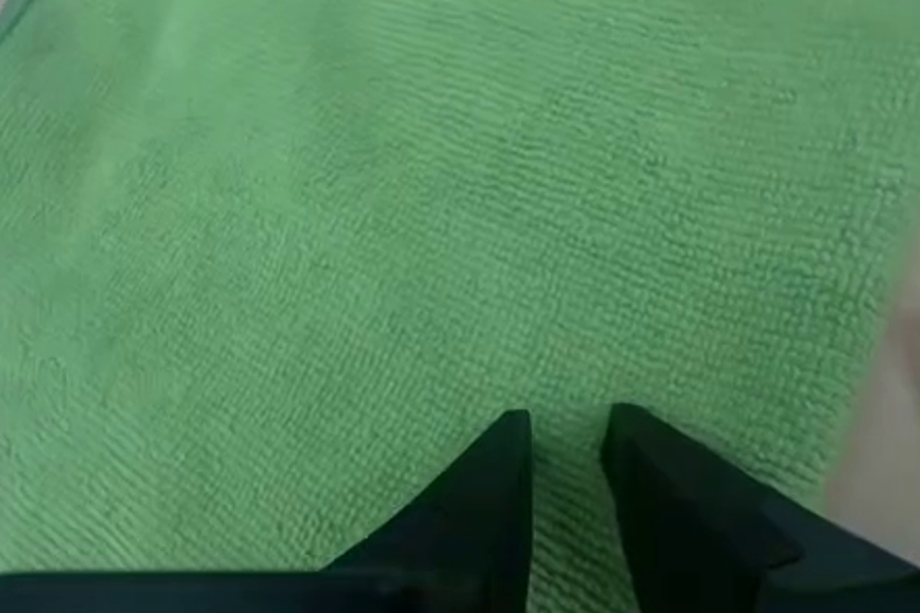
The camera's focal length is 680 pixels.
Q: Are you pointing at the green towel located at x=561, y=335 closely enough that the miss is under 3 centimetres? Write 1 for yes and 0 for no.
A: 1
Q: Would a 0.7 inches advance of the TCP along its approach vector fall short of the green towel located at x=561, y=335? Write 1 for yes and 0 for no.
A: 0
